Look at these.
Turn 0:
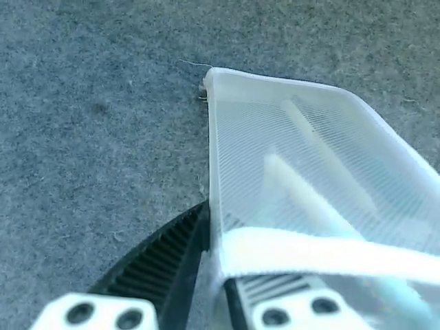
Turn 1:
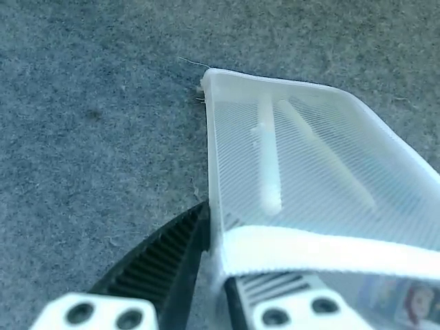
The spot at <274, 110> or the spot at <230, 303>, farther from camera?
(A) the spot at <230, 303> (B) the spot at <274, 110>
B
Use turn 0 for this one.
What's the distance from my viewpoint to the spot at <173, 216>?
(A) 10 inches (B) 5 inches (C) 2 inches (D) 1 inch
A
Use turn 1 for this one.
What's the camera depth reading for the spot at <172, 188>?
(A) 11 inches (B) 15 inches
A
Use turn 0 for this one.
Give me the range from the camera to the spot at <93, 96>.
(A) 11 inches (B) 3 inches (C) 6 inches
A
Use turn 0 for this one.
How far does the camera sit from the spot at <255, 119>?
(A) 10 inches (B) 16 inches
A
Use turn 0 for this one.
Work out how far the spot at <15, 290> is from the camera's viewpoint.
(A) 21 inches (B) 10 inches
B
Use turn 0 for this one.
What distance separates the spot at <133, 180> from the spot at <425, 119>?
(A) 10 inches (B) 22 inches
A
